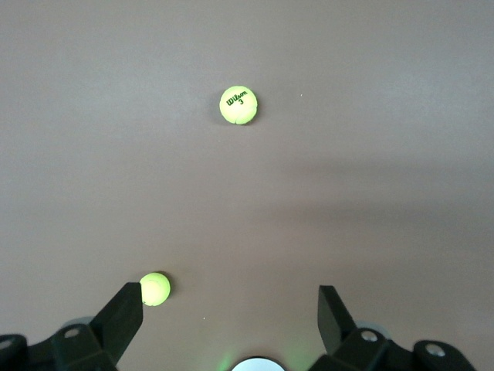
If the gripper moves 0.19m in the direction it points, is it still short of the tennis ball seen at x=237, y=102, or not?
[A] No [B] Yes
[B]
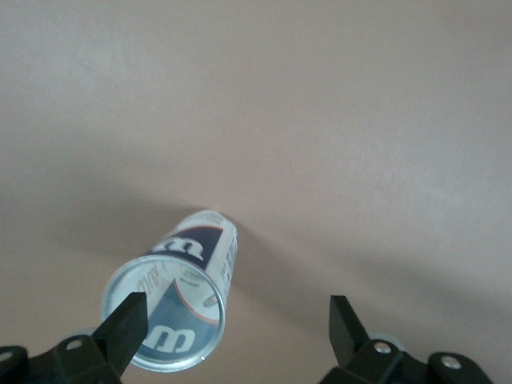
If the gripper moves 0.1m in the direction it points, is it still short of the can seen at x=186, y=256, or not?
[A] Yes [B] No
[B]
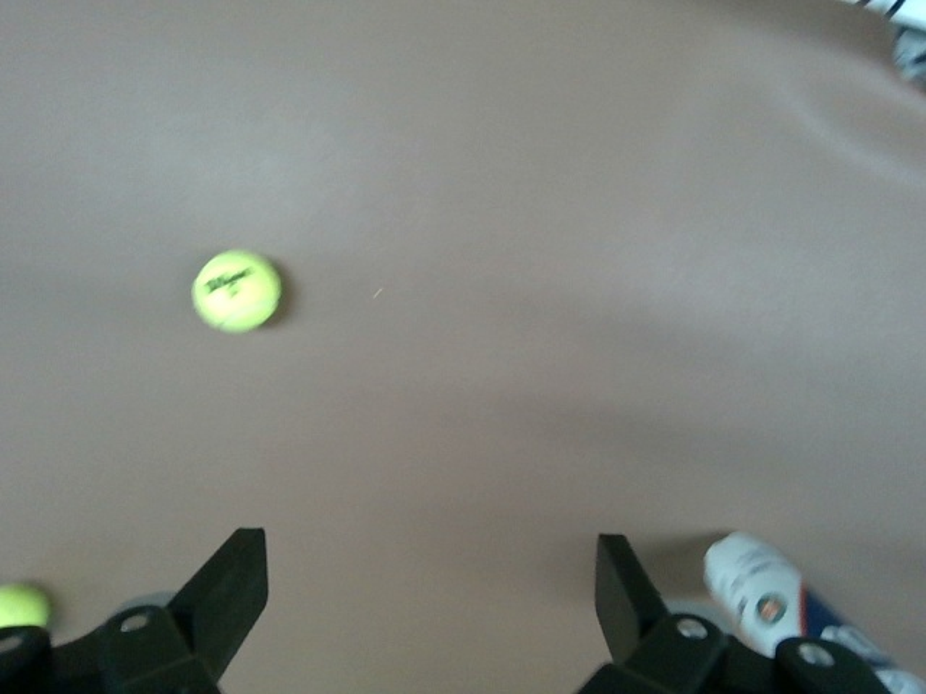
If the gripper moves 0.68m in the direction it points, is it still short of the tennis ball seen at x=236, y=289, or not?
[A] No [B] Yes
[A]
